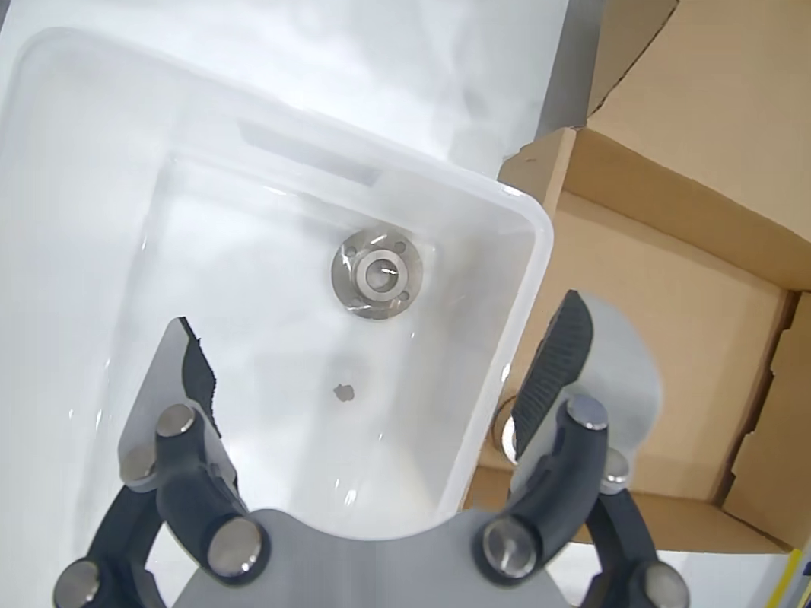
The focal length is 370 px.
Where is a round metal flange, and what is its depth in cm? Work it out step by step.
Position in the image: (378, 271)
Edges: (376, 228), (376, 319)
Span in the image = 319 - 228 = 91 px
True span ≈ 5.8 cm
Depth = focal length × true span / span in the image = 370 × 5.8 / 91 = 23.6 cm
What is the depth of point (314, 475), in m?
0.244
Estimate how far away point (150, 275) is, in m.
0.214
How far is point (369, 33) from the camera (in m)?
0.219
